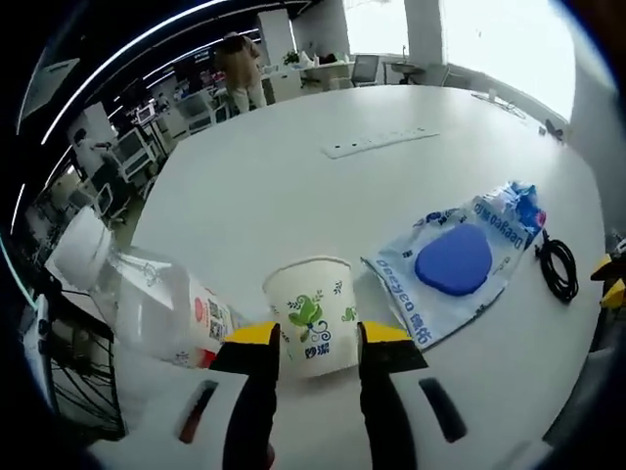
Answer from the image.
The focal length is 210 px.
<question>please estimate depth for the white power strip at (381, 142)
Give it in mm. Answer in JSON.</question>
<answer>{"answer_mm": 379}</answer>
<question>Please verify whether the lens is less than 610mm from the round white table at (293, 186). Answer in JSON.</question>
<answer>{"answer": true}</answer>
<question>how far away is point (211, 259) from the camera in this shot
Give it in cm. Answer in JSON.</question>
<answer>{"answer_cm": 24.1}</answer>
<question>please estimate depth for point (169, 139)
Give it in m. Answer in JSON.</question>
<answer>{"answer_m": 3.647}</answer>
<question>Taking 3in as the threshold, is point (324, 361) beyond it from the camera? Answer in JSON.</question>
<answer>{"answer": true}</answer>
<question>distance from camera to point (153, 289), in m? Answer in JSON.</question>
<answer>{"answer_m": 0.068}</answer>
